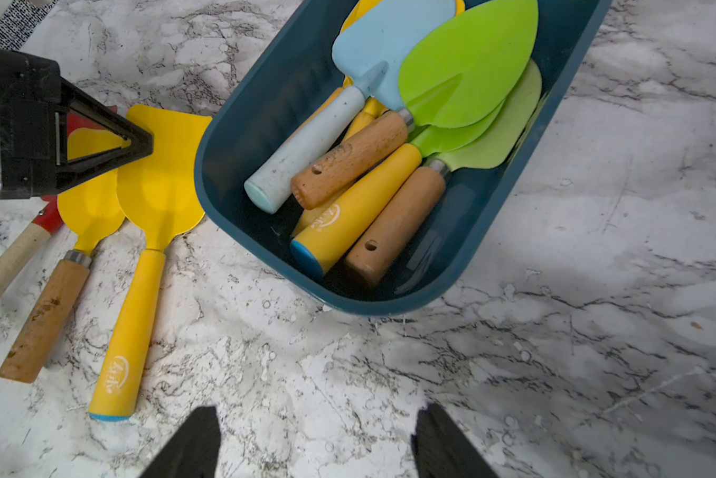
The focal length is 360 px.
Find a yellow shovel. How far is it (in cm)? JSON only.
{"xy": [158, 200], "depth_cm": 28.2}
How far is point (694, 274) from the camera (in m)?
0.188
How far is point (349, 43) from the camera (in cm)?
25.7
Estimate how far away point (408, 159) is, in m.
0.224
